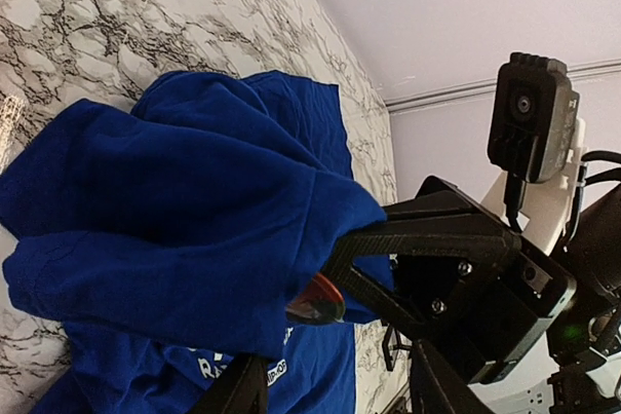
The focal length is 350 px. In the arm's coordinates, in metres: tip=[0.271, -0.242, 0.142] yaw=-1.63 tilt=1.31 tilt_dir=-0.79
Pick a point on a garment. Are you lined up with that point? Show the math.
Garment: pixel (171, 221)
Going straight down, the gripper lands at: (118, 324)
Error right in the picture ≈ -0.013 m (measured parallel to the ground, though from here the point appears right of the landing spot)
Error up in the picture ≈ 0.045 m
Picture right, in the arm's axes = (cos(yaw), sin(yaw)) = (cos(-1.63), sin(-1.63)) = (-0.059, -0.998)
Picture up, in the arm's axes = (-sin(yaw), cos(yaw)) = (0.998, -0.059)
Move = error right · picture right + error up · picture up = -0.013 · (-0.059, -0.998) + 0.045 · (0.998, -0.059) = (0.046, 0.010) m
Goal = tip + move = (0.271, -0.242) + (0.046, 0.010) = (0.317, -0.232) m
Length of the move = √(0.046² + 0.010²) = 0.047 m
Lined up (within 0.02 m)? 0.047 ≥ 0.02, so no
